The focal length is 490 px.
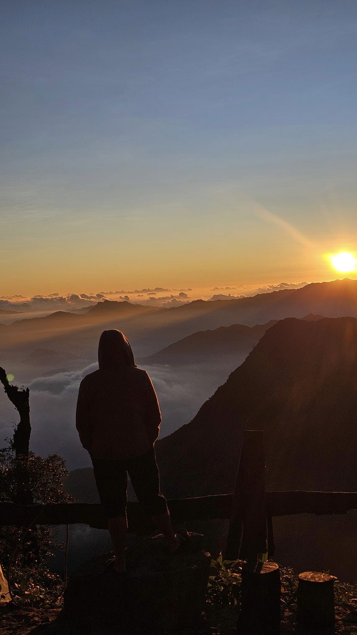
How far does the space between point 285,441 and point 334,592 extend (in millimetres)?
56084

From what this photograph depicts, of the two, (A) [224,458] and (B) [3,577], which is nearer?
(B) [3,577]

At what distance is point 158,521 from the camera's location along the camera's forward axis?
16.3ft

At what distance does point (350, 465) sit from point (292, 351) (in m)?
23.2

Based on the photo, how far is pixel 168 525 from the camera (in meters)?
4.99

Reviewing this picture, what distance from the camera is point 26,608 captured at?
17.6 feet

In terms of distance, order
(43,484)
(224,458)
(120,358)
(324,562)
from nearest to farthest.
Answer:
(120,358) < (43,484) < (324,562) < (224,458)

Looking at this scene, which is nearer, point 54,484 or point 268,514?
point 268,514

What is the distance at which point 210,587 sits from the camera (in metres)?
5.18

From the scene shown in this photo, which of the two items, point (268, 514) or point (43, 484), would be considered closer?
point (268, 514)

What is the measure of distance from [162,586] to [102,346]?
2371 millimetres

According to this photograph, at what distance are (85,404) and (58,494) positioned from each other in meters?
12.6

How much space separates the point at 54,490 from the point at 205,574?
1262cm

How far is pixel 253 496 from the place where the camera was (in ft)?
17.0

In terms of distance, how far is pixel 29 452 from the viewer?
711 inches

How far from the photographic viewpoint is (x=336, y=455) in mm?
53000

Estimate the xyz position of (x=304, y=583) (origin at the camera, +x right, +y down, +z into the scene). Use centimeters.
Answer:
(119, 252, 463)

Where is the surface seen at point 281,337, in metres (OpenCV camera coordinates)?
(15.68, 2.99, 74.44)

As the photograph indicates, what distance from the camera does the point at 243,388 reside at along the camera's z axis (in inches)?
2943

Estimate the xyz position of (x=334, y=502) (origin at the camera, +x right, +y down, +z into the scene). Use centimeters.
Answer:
(181, 214, 568)

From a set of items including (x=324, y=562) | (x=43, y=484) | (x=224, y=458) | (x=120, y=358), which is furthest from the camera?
(x=224, y=458)

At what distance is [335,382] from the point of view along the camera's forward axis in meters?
60.7

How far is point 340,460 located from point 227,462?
56.2ft
